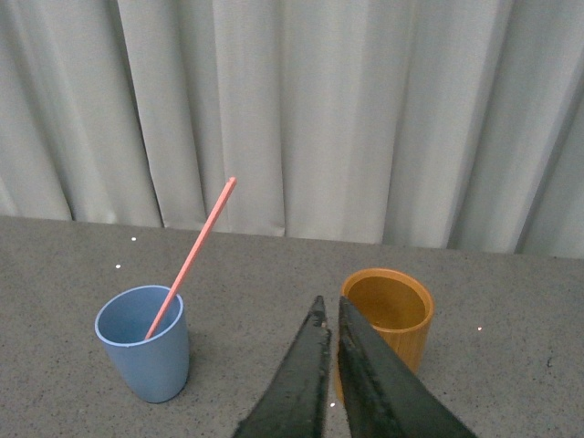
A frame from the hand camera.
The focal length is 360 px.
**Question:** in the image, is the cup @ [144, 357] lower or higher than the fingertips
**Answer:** Lower

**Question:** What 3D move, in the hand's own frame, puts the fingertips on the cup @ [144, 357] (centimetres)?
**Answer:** 14.1 cm to the left, 19.6 cm down, 14.4 cm forward

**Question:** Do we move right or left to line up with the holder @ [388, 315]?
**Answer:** Right

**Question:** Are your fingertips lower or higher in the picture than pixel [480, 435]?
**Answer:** Higher

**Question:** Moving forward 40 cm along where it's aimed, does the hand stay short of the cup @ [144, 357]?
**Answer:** No

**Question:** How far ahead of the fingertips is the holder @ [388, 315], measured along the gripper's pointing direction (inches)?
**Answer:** About 7.9 in

